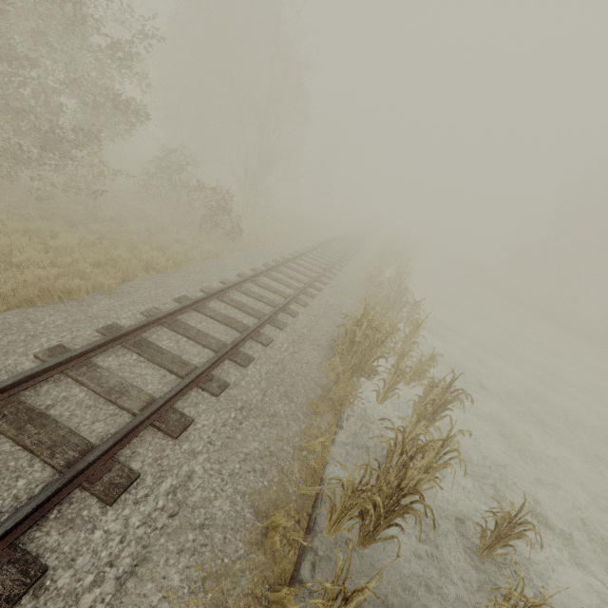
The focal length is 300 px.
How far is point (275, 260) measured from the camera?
12.6 m

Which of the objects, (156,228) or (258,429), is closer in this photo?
(258,429)

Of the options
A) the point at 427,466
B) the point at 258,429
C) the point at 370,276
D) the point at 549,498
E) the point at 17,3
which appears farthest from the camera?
the point at 370,276

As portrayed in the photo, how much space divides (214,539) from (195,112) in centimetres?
2944

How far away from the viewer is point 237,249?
12.9m

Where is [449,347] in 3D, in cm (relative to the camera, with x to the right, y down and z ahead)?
(654, 194, 1362)

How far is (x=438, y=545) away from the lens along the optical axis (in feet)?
16.1

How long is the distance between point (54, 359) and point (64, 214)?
26.9 feet

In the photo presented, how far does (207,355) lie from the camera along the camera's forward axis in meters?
5.79

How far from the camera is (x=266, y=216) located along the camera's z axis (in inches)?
907

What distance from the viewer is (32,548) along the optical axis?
2660mm

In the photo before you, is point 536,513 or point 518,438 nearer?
point 536,513

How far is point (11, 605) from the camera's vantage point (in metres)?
2.32

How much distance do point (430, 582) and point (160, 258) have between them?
972cm

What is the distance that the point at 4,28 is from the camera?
11.4 meters

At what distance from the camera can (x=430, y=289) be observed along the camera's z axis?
77.9ft

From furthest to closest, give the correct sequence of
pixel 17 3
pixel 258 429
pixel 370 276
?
pixel 370 276, pixel 17 3, pixel 258 429

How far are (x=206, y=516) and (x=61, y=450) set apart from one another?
1.78m

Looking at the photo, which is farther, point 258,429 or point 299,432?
point 299,432

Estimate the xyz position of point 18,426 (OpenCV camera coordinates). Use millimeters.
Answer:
(-3248, 1389, 3459)

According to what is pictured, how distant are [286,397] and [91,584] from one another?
11.6ft
